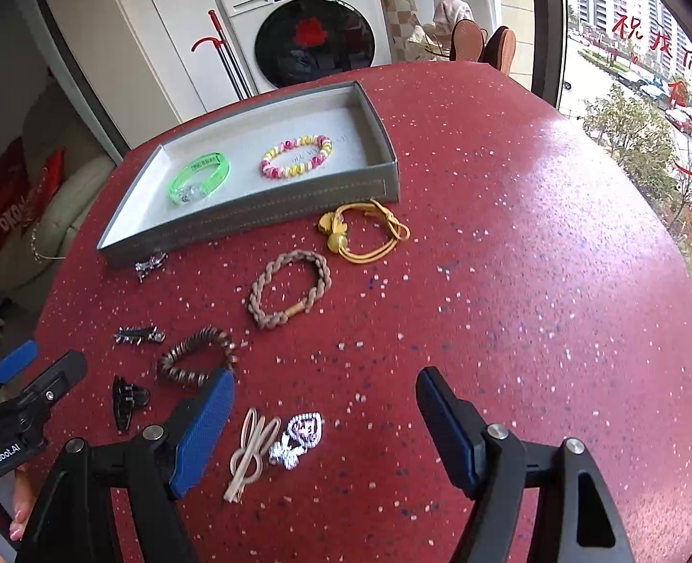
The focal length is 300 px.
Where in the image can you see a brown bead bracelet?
(197,358)

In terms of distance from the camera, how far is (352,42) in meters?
0.945

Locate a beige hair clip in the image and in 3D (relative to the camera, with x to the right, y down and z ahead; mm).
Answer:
(250, 449), at (-51, 91, 138)

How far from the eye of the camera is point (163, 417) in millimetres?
155

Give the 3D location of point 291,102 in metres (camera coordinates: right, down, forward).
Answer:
(-0.065, -0.231, 0.329)

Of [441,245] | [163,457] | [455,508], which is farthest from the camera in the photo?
[441,245]

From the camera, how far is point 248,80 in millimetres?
1035

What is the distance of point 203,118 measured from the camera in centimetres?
45.0

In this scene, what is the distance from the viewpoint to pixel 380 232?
210mm

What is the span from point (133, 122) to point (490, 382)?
1.291m

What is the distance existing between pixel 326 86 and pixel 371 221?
228 millimetres

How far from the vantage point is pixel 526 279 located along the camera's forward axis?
0.169 m

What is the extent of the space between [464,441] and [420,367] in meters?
0.083

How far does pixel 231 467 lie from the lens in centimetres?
13.3

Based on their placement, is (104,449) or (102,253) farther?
(102,253)

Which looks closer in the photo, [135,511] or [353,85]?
[135,511]

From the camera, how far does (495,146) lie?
0.825 ft

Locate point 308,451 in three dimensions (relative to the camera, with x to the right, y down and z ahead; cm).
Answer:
(-1.8, 8.8, 13.6)

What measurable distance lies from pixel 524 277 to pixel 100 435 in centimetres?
33.2
